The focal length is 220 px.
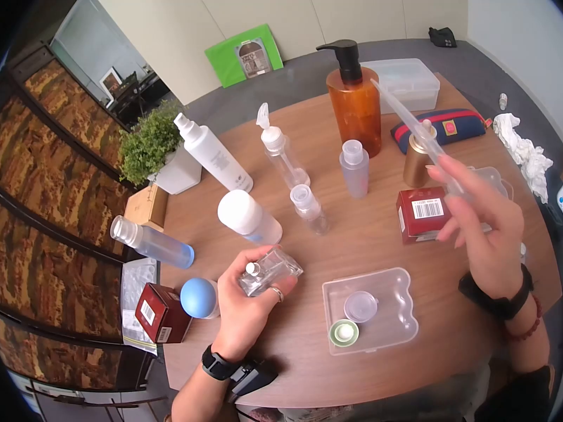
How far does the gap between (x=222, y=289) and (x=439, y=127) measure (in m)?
0.405

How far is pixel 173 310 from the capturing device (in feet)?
1.064

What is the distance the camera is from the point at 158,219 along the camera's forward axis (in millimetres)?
439

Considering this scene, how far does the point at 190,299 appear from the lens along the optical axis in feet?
0.925

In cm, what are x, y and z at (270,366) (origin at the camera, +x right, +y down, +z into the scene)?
(-1.8, 20.5, 23.2)

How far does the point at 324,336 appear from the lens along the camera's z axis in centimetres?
23.9

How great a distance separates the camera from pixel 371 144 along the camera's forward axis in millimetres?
313

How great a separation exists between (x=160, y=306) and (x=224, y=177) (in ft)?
0.756

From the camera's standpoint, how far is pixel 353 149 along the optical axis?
22.9 centimetres

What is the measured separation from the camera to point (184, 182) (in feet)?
1.470

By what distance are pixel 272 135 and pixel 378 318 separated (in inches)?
10.34

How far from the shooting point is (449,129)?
0.255 m

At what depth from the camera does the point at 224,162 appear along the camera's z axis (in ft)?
1.029

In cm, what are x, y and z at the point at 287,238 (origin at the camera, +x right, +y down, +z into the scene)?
(0.9, 4.1, 32.2)

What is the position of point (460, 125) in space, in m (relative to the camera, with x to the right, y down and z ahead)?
(0.296, -0.145, 0.248)

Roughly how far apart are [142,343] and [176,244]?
0.267 metres
